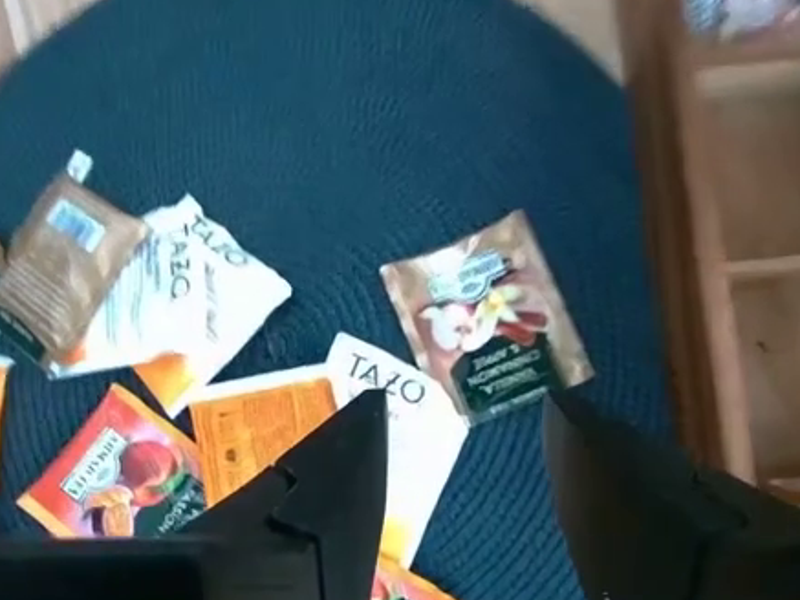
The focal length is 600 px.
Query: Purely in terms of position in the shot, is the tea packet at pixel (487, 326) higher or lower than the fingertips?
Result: higher
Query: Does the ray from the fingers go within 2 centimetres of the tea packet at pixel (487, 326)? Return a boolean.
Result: false
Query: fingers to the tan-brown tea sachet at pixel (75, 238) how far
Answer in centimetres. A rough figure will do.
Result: 23 centimetres
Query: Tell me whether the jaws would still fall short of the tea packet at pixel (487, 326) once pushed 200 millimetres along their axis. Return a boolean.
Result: false
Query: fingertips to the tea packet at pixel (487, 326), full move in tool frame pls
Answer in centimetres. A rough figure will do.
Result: right 2 centimetres; down 4 centimetres; forward 14 centimetres
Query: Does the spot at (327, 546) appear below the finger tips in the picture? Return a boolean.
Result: true
